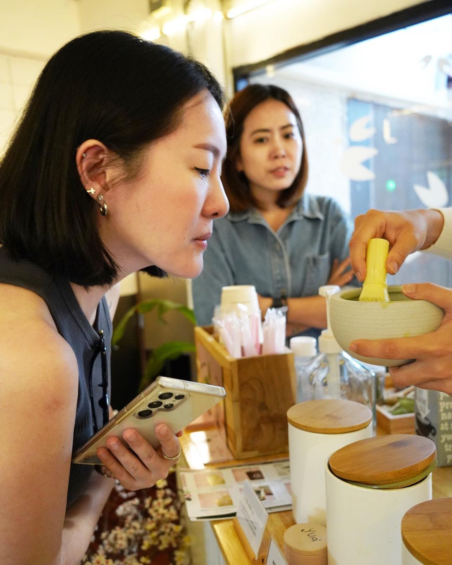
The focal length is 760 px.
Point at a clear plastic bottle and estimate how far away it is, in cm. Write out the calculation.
Pixel: (339, 369)
Opposite edges: (319, 290), (374, 425)
Size in pixels = sqrt((374 - 319)^2 + (425 - 290)^2) = 146 px
Real size: about 18.7 cm
Depth = focal length * real size / size in pixels = 760 * 18.7 / 146 = 97.3 cm
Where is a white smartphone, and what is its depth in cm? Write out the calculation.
Pixel: (155, 412)
Opposite edges: (72, 458), (221, 387)
Size in pixels = sqrt((221 - 72)^2 + (458 - 387)^2) = 165 px
Real size: about 17.3 cm
Depth = focal length * real size / size in pixels = 760 * 17.3 / 165 = 79.7 cm
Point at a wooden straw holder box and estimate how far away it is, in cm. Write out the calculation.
Pixel: (248, 395)
Opposite edges: (209, 326), (280, 453)
Size in pixels = sqrt((280 - 209)^2 + (453 - 326)^2) = 145 px
Real size: about 19.5 cm
Depth = focal length * real size / size in pixels = 760 * 19.5 / 145 = 102.2 cm
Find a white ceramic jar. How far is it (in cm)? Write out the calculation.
Pixel: (317, 447)
Opposite edges: (295, 521), (337, 399)
Size in pixels = sqrt((337 - 295)^2 + (521 - 399)^2) = 129 px
Real size: about 13.9 cm
Depth = focal length * real size / size in pixels = 760 * 13.9 / 129 = 81.9 cm
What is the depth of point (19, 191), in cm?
86.9
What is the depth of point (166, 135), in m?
0.846
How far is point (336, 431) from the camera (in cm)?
78.9
